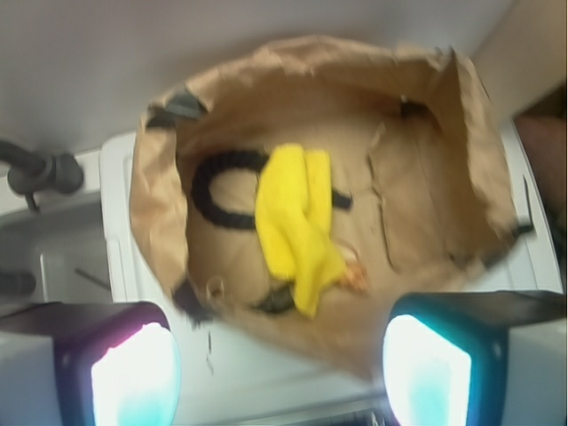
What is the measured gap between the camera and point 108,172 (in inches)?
12.35

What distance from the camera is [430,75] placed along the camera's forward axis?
0.676 feet

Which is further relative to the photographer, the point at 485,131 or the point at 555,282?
the point at 555,282

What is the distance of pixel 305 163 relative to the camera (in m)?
0.268

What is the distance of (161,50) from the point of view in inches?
8.99

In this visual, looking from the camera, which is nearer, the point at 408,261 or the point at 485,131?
the point at 485,131

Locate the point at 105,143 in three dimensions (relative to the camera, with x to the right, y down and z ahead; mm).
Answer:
(-185, -83, 321)

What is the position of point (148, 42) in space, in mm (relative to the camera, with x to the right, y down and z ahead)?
(-94, -137, 219)

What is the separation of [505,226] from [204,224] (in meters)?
0.236

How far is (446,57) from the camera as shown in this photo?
19.2cm

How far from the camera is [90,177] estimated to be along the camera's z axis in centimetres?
32.6

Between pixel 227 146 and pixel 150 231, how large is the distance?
14.2 cm

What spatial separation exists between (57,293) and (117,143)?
0.204m

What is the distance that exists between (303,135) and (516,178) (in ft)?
0.790

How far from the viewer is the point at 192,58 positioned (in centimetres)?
24.1

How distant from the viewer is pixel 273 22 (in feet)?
0.721

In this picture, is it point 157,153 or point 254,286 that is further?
point 254,286

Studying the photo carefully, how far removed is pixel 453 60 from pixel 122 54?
0.248 m

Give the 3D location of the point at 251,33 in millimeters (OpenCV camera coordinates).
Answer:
(-14, -146, 226)

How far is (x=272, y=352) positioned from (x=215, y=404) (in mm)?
73

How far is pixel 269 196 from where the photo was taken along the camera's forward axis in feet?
0.815
